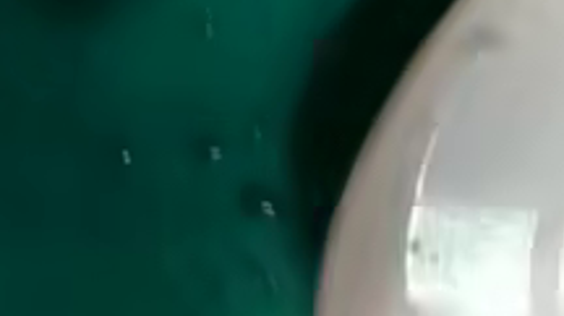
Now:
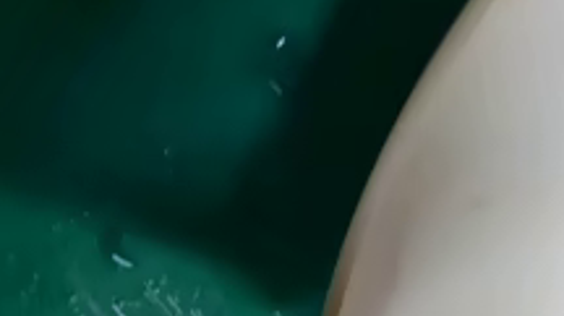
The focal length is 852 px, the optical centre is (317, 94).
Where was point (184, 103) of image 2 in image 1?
[189, 227]
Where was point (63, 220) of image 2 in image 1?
[146, 313]
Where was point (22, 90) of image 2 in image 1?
[86, 250]
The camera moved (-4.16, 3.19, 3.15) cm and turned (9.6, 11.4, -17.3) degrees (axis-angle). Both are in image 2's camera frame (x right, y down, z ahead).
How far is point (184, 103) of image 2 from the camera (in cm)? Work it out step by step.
Same point in image 1: (189, 227)
Lens distortion: small
With the camera's turn undone = (189, 227) rotated by (-9.6, -11.4, 17.3) degrees = (-59, 313)
Disparity in x = -59 - 184 = -243 px
Pixels from centre = -59 - 317 = -376 px
Depth = (focal length × move right - pixels from centre × move ahead) / disparity = (852 × (-4.16) - (-376) × 3.15) / (-243) = (-3544.32 - (-1184.4)) / (-243) = -2359.92 / (-243) = 9.7 cm
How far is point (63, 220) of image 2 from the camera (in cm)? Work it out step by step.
Same point in image 1: (146, 313)
Lens distortion: small
With the camera's turn undone = (146, 313) rotated by (-9.6, -11.4, 17.3) degrees = (-144, 396)
Disparity in x = -144 - 63 = -207 px
Pixels from centre = -144 - 317 = -461 px
Depth = (focal length × move right - pixels from centre × move ahead) / disparity = (852 × (-4.16) - (-461) × 3.15) / (-207) = (-3544.32 - (-1452.15)) / (-207) = -2092.17 / (-207) = 10.1 cm
